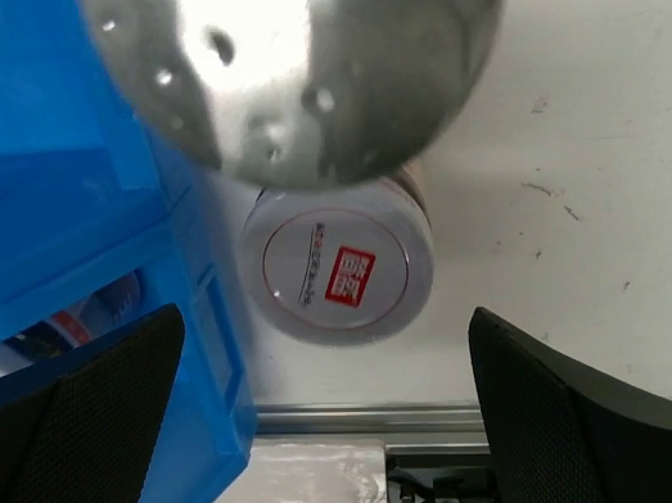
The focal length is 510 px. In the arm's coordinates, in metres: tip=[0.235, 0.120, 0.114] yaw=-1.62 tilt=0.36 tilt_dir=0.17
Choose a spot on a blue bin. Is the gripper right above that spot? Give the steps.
Blue bin: pixel (61, 198)
Going straight down, the gripper lands at: (328, 298)
Error right in the picture ~ -0.105 m
Error up in the picture ~ 0.015 m
Picture right, in the arm's axes = (cos(yaw), sin(yaw)) = (cos(-1.62), sin(-1.62)) = (-0.049, -0.999)
Picture up, in the arm's axes = (-sin(yaw), cos(yaw)) = (0.999, -0.049)
Move = error right * picture right + error up * picture up = -0.105 * (-0.049, -0.999) + 0.015 * (0.999, -0.049) = (0.020, 0.104) m
Goal = tip + move = (0.235, 0.120) + (0.020, 0.104) = (0.255, 0.224) m
Length of the move = sqrt(0.020**2 + 0.104**2) = 0.106 m
Lined up (within 0.02 m)? 0.106 >= 0.02, so no
